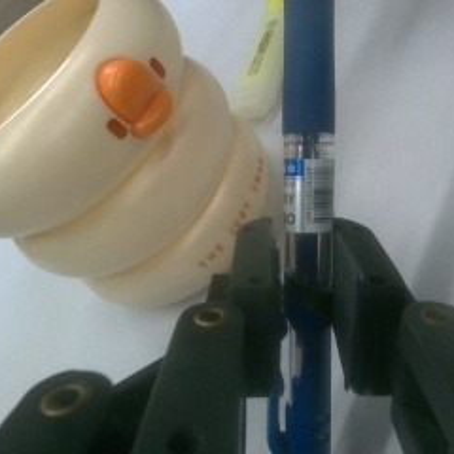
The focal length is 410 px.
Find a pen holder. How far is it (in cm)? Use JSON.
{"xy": [89, 156], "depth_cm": 11.2}
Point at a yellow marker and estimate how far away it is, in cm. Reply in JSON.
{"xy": [254, 103], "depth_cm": 21.2}
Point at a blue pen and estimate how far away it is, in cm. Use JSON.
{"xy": [309, 116], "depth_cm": 8.6}
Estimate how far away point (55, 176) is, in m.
0.112
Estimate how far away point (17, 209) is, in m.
0.117
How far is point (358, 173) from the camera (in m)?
0.173
